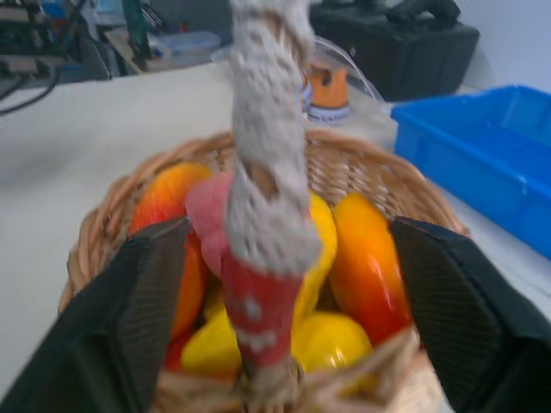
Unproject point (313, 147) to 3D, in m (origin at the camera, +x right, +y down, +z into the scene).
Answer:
(0.035, -0.047, 0.277)

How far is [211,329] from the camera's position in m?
0.16

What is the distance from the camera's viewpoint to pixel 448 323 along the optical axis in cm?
7.0

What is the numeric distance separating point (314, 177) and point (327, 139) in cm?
3.2

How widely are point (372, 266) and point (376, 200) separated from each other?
68 mm

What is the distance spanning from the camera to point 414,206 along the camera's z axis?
224 mm

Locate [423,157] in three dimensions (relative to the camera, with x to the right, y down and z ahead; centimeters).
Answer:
(17.2, -5.4, 38.4)

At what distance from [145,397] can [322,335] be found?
113mm

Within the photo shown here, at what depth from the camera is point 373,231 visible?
0.669 ft

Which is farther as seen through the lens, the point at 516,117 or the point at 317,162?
the point at 516,117

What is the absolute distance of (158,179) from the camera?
216mm

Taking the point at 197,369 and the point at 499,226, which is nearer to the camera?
the point at 197,369

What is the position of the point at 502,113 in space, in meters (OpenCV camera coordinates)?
(0.342, -0.136, 0.500)

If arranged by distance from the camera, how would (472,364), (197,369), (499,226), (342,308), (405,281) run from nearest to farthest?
(472,364), (405,281), (197,369), (342,308), (499,226)

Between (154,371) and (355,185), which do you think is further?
(355,185)

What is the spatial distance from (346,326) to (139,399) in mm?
129

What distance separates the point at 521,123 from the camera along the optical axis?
1.642 feet

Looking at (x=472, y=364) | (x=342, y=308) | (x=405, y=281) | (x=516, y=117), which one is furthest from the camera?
(x=516, y=117)

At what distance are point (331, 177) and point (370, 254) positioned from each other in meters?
0.09

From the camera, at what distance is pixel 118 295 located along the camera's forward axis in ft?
0.20

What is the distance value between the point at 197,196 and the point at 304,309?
83mm

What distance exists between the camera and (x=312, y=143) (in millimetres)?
278

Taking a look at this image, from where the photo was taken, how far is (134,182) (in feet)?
0.73
